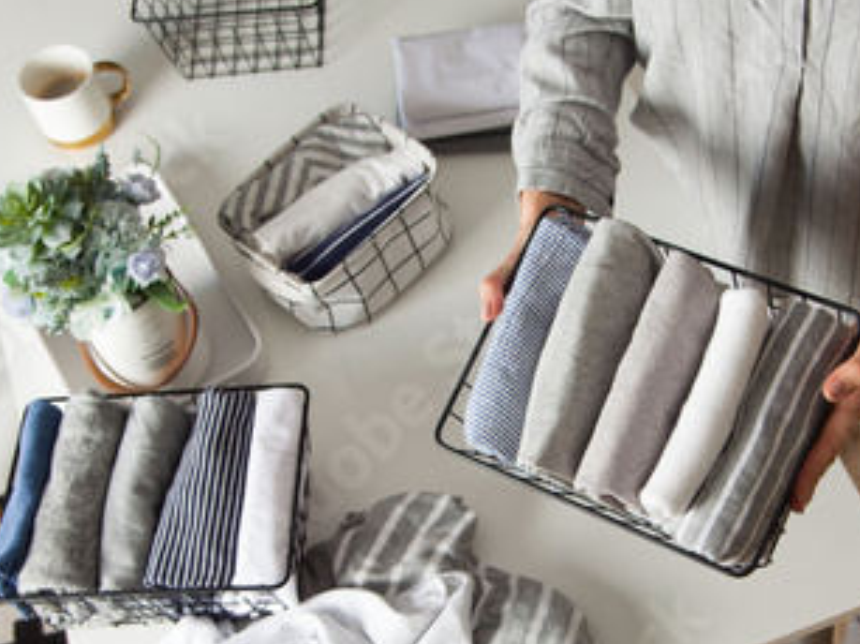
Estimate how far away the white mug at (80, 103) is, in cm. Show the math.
Opposite edges: (18, 86), (130, 86)
True size ≈ 13.4 cm
Size in the image = 130 - 18 = 112 px
Focal length ≈ 1250 px
Depth = focal length × true size / size in the image = 1250 × 13.4 / 112 = 149.6 cm
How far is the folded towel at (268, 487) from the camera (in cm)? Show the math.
Opposite edges: (283, 387), (259, 586)
True size ≈ 18.3 cm
Size in the image = √((283 - 259)² + (586 - 387)²) = 200 px
Depth = focal length × true size / size in the image = 1250 × 18.3 / 200 = 114.4 cm
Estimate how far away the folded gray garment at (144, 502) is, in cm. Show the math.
Opposite edges: (166, 397), (110, 591)
True size ≈ 18.9 cm
Size in the image = √((166 - 110)² + (591 - 397)²) = 202 px
Depth = focal length × true size / size in the image = 1250 × 18.9 / 202 = 117.0 cm
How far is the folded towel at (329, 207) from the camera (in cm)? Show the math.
Opposite edges: (260, 254), (414, 151)
True size ≈ 19.5 cm
Size in the image = √((414 - 260)² + (254 - 151)²) = 185 px
Depth = focal length × true size / size in the image = 1250 × 19.5 / 185 = 131.8 cm
